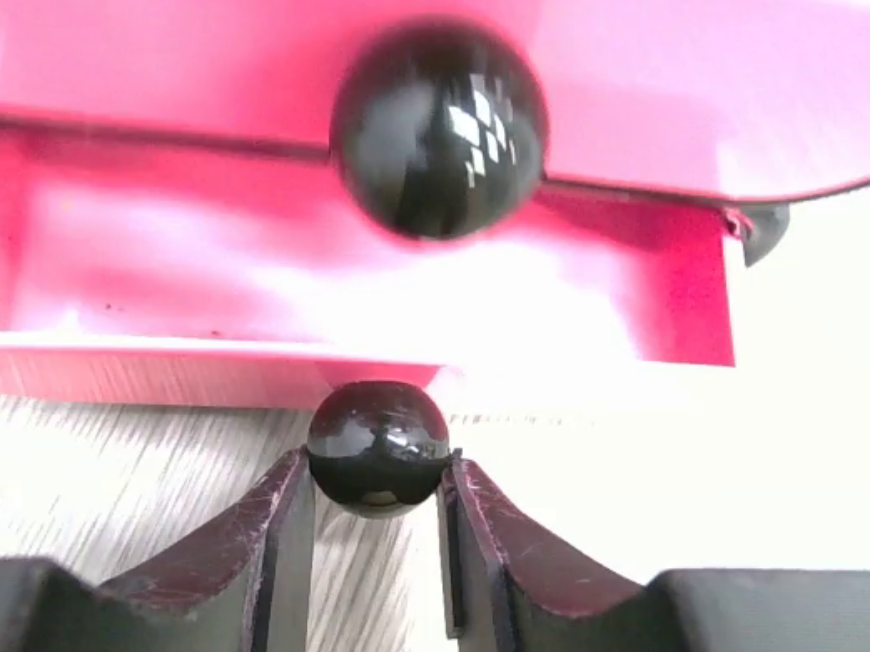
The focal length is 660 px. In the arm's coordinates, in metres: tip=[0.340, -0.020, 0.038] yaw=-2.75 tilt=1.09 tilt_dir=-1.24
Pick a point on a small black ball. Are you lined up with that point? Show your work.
Small black ball: at (378, 443)
Spot straight below the gripper: (386, 479)
Offset right in the image ≈ -0.003 m
Offset up in the image ≈ 0.005 m
Image right, in the arm's axes = (cos(yaw), sin(yaw)) = (cos(-2.75), sin(-2.75)) = (-0.924, -0.382)
Image up, in the arm's axes = (-sin(yaw), cos(yaw)) = (0.382, -0.924)
Move = offset right * image right + offset up * image up = -0.003 * (-0.924, -0.382) + 0.005 * (0.382, -0.924) = (0.005, -0.003) m
Goal = tip + move = (0.340, -0.020) + (0.005, -0.003) = (0.345, -0.023) m
Length of the move = sqrt(0.005^2 + (-0.003)^2) = 0.006 m
Lined up (within 0.02 m)? 0.006 < 0.02, so yes
